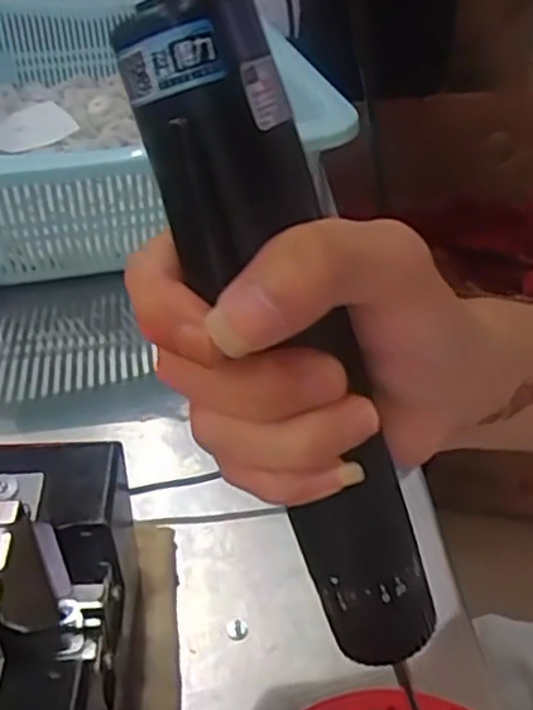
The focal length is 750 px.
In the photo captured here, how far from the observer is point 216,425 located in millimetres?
203

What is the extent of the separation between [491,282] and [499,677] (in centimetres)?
95.1

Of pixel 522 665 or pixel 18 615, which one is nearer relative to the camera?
pixel 18 615

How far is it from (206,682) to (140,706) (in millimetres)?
52

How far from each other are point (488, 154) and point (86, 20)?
0.853 meters

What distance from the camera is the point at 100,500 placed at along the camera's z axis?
9.83 inches

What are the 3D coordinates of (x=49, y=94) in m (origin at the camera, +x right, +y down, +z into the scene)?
(-0.193, -0.233, 0.654)

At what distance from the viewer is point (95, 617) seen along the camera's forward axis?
0.760ft

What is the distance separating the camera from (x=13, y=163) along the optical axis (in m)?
0.399

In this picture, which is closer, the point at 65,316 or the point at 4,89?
the point at 65,316

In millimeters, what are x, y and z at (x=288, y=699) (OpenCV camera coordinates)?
(10, 145, 327)

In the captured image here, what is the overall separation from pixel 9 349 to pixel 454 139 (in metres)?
1.008

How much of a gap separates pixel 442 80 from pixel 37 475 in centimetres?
151.4

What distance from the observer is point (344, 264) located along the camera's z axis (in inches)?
7.02

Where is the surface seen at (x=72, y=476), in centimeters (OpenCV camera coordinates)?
(-6.6, 4.1, 25.8)

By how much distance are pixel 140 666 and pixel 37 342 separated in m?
0.271

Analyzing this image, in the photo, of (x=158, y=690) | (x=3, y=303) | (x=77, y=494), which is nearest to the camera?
(x=77, y=494)

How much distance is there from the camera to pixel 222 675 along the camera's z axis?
32.5 cm

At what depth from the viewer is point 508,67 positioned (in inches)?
68.81

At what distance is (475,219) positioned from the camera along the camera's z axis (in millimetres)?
1347

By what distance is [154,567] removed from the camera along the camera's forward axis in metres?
0.319

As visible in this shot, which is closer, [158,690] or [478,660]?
[158,690]

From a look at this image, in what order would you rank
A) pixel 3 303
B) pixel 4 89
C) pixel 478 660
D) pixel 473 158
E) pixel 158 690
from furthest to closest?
pixel 473 158 → pixel 4 89 → pixel 3 303 → pixel 478 660 → pixel 158 690
